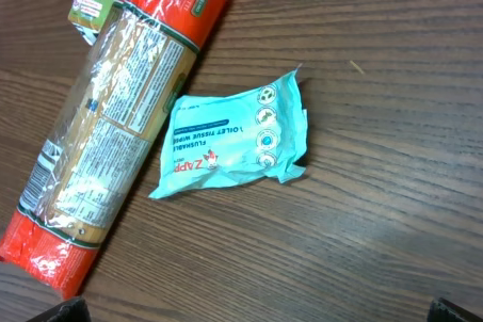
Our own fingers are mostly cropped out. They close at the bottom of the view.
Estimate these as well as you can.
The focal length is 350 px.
- Along the line the hand is pointing, how far ahead of the fingertips does the red-ended packet at (156, 32) lie?
- about 207 millimetres
- What's the planar correction from the current tool axis to the red-ended packet at (156, 32)?
- left: 75 millimetres, up: 72 millimetres
- can u tell if the toilet tissue wipes packet at (236, 134) is left or right of gripper
- left
- How far ahead of the fingertips, along the gripper's axis, is the toilet tissue wipes packet at (236, 134)?
- about 152 millimetres
- how far up or down should you move the gripper, in its own frame, to line up on the toilet tissue wipes packet at (236, 134)?
- up: 9 millimetres
